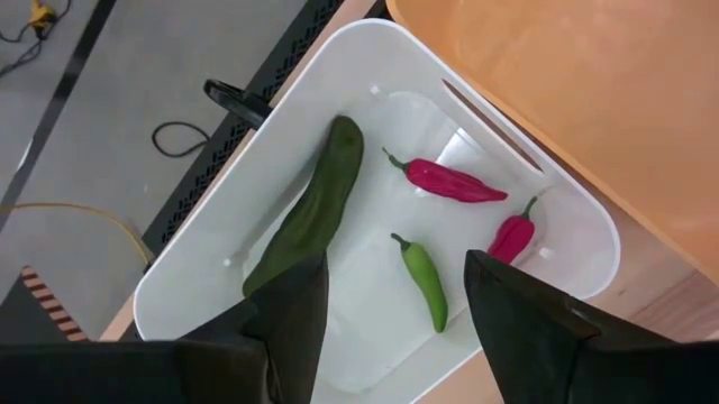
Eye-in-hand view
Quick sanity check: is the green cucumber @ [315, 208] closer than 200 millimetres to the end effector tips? yes
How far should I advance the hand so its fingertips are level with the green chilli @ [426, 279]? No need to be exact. 3 inches more.
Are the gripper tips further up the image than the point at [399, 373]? Yes.
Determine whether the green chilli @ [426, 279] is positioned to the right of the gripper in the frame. yes
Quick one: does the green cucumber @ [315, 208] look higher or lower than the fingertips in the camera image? In the camera image, the green cucumber @ [315, 208] appears higher than the fingertips.
